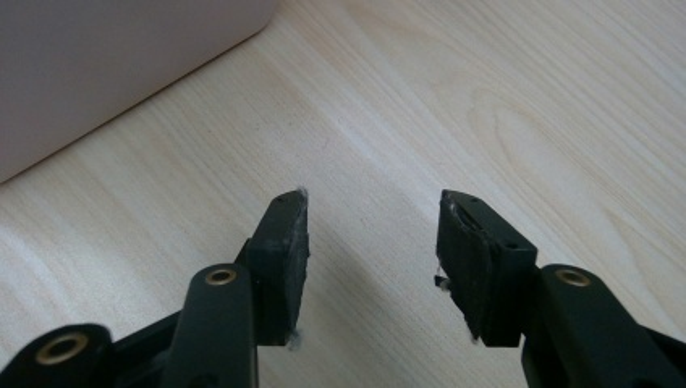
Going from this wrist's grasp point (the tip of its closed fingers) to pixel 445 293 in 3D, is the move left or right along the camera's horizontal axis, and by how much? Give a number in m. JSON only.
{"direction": "right", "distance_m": 0.031}

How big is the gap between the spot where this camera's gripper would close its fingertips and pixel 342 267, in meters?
0.030

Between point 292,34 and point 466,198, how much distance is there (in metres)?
0.114

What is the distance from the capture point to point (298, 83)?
153 millimetres

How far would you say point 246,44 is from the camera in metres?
0.154

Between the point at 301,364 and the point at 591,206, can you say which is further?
the point at 591,206

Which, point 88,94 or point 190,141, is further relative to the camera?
point 190,141

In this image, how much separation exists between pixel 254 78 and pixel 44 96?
7.2cm

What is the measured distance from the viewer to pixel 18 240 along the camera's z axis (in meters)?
0.115

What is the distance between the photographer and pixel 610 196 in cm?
16.7

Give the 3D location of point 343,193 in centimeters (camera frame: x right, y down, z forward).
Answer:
(0.1, 0.0, 14.1)

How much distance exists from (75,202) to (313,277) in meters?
0.087

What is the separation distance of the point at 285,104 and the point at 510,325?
116 millimetres

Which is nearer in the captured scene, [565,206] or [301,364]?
[301,364]

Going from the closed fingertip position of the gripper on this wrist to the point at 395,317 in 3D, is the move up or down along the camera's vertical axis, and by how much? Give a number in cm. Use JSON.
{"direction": "down", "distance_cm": 3.9}

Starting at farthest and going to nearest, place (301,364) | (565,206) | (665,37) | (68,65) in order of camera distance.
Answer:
(665,37), (565,206), (301,364), (68,65)

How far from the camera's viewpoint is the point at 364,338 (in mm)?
126

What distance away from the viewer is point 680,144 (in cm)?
18.6

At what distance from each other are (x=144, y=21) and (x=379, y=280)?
0.383ft

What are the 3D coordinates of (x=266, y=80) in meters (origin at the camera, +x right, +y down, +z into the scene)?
(-0.033, -0.049, 0.150)

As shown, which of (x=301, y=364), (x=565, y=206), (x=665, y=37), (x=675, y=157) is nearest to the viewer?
(x=301, y=364)

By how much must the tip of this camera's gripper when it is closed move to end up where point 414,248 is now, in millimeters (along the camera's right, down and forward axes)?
(20, 15, 27)

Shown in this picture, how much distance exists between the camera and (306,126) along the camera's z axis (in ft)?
0.483

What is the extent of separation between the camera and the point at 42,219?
119 mm

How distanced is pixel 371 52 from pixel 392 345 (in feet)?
0.418

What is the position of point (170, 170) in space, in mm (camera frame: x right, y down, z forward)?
(-64, -9, 131)

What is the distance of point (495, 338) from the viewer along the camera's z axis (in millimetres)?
75
